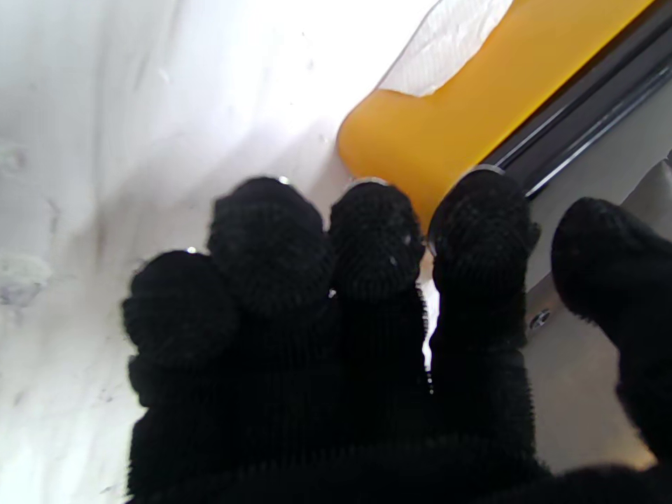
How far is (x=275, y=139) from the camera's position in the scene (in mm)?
134

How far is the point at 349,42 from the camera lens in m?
0.126

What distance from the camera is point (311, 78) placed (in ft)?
0.418

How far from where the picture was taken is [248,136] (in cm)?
12.9

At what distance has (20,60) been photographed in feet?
0.311

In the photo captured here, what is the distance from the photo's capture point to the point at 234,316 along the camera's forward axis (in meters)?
0.070

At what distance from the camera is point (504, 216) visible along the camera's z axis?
71 millimetres

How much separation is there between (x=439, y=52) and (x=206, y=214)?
0.104 meters

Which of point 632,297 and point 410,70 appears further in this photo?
point 410,70

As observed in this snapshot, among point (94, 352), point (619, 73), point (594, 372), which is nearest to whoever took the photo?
point (619, 73)

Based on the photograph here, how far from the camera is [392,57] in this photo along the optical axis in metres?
0.136

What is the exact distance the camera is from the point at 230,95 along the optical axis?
0.392 feet

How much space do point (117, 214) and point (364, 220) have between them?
0.088m

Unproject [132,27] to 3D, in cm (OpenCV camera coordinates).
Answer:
(-5.0, -5.6, 10.0)

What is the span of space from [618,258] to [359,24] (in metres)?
0.105

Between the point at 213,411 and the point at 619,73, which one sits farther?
the point at 619,73

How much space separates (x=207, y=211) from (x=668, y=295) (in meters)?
0.130

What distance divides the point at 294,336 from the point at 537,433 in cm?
40.4

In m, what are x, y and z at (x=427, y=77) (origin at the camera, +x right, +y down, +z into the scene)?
(0.035, -0.067, 0.144)

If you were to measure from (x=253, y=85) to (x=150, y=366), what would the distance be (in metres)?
0.088

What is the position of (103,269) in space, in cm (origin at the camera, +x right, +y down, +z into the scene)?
(-7.6, 0.6, 13.3)

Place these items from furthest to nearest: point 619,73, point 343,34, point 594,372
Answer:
point 594,372 → point 343,34 → point 619,73

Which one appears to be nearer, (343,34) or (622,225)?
(622,225)
